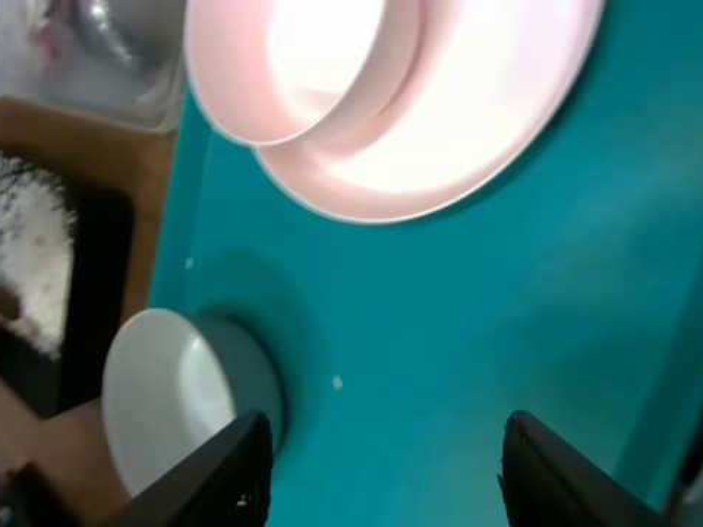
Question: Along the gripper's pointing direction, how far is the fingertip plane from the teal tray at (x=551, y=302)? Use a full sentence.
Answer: Along the gripper's pointing direction, the teal tray at (x=551, y=302) lies ahead of the fingertips by 98 millimetres.

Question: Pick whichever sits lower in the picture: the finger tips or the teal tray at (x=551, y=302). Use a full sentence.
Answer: In the picture, the finger tips appear lower than the teal tray at (x=551, y=302).

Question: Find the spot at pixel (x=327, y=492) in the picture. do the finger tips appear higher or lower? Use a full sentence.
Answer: In the picture, the finger tips appear higher than the spot at pixel (x=327, y=492).

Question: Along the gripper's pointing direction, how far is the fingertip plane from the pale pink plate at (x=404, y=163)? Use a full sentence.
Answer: Along the gripper's pointing direction, the pale pink plate at (x=404, y=163) lies ahead of the fingertips by 146 millimetres.

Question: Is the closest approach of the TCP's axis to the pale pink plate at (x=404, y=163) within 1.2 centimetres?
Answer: no

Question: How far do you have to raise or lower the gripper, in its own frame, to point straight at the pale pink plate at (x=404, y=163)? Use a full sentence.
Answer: The up/down offset of the pale pink plate at (x=404, y=163) from the tool axis, in the gripper frame, is 21 millimetres up.

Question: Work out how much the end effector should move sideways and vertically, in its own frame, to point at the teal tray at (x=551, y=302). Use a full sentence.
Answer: The sideways and vertical offset from the gripper's axis to the teal tray at (x=551, y=302) is 67 millimetres to the right and 24 millimetres down.

